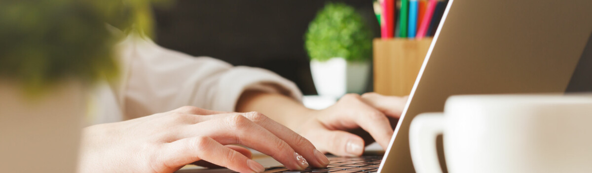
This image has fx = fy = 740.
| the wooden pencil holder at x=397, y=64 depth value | 39.8 inches |
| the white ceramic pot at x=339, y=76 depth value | 42.5 inches |
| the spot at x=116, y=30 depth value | 14.3 inches |
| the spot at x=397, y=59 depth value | 39.7 inches |
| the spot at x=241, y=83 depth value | 32.3 inches |
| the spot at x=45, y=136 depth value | 14.3 inches |
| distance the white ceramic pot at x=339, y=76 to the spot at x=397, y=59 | 4.2 inches |
